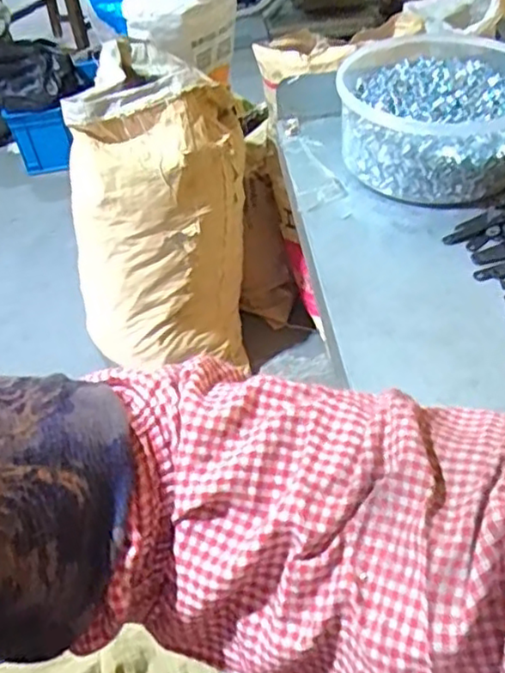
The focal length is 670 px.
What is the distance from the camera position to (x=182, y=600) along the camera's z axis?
0.26m

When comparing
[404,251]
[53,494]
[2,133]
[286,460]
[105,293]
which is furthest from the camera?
[2,133]

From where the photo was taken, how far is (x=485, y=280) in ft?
1.38

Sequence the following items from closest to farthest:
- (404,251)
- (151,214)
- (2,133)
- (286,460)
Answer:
(286,460), (404,251), (151,214), (2,133)

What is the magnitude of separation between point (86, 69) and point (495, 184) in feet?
6.28

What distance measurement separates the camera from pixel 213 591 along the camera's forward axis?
0.25 metres

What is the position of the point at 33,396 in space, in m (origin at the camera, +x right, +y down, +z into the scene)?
(-0.080, 0.022, 0.253)

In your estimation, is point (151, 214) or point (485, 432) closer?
point (485, 432)

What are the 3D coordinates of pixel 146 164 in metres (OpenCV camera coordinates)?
(-0.183, -0.298, 1.155)

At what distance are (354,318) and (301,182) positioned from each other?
162 millimetres

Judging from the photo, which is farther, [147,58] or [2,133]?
[2,133]

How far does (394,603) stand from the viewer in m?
0.23

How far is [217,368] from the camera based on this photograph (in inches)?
11.96

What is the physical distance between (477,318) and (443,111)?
6.84 inches

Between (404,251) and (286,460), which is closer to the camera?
(286,460)

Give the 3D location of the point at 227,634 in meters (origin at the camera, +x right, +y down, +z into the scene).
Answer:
(-0.010, 0.119, 0.277)

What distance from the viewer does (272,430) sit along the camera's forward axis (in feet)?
0.86

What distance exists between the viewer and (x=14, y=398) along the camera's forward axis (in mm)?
247

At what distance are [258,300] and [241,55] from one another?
4.313 ft

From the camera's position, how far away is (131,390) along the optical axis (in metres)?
0.29

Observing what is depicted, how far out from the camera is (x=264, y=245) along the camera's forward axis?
1.61 m

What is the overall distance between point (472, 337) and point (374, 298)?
6.5cm

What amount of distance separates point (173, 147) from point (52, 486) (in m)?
0.99
